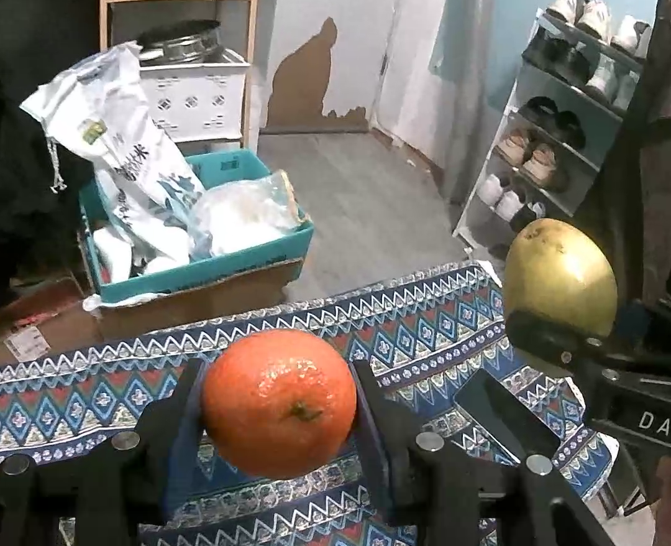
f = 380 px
Next, the distance between the spot at pixel (448, 136) and the spot at pixel (535, 482). Use m. Number only.
Answer: 1.810
Which is farther out, the spot at pixel (225, 209) or the spot at pixel (568, 328)?
Answer: spot at pixel (225, 209)
Range to the spot at pixel (448, 136)? Use m. Number only.
Answer: 1.665
For this image, determine the depth of the spot at pixel (162, 313). Use m. Number only.
Answer: 0.529
